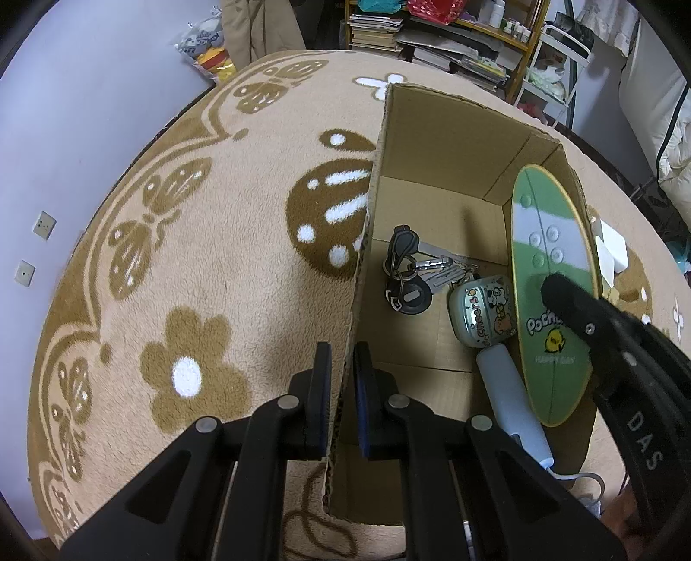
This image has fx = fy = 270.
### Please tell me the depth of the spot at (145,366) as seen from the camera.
around 19.2 cm

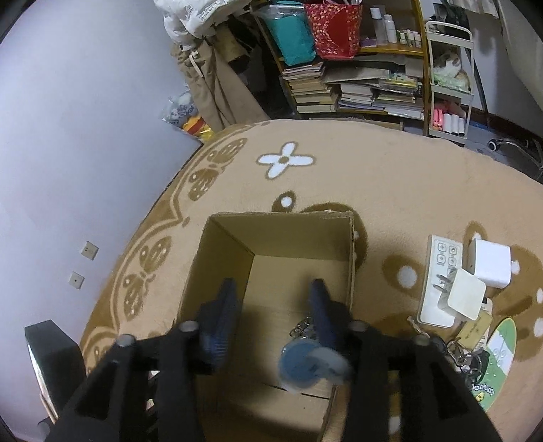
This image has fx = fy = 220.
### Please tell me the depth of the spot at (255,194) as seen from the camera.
around 36.7 cm

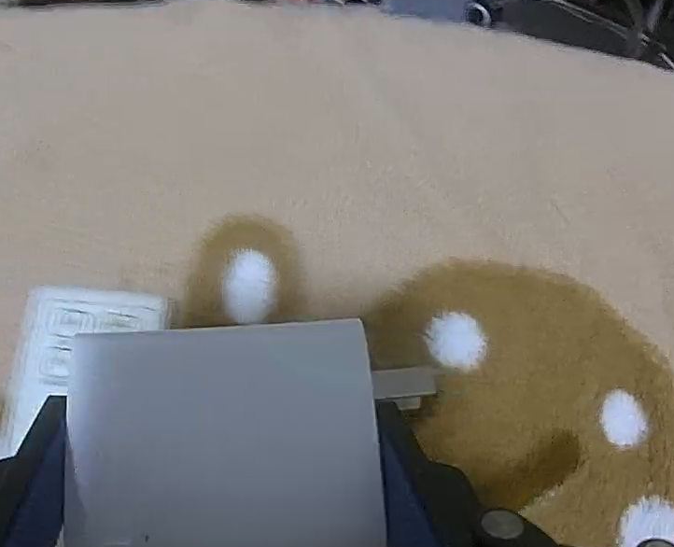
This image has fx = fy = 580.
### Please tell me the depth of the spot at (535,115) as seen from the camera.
around 27.4 cm

